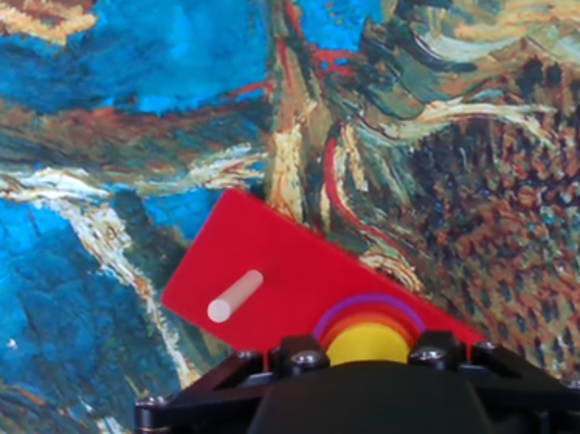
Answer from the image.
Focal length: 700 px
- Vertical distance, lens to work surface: 0.31 metres.
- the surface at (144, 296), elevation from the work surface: 0.00 metres.
